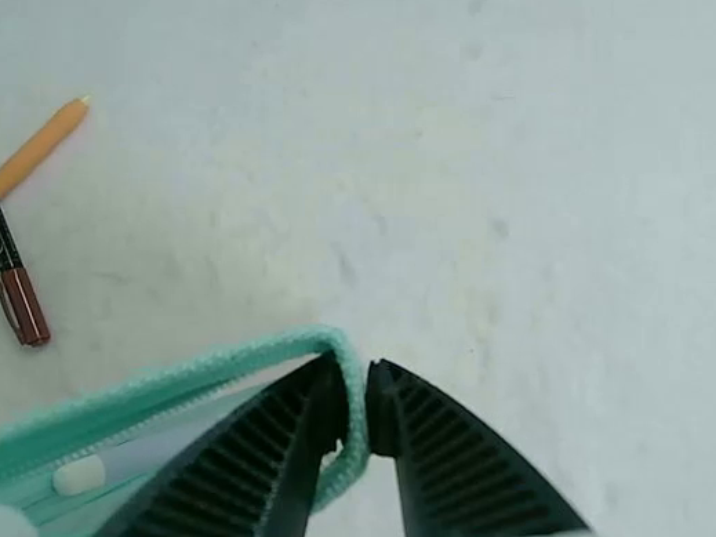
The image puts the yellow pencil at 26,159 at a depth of 0.338 metres.
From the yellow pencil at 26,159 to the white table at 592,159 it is 0.298 metres.
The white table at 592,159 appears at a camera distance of 0.327 metres.
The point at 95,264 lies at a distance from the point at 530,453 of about 0.243 metres.
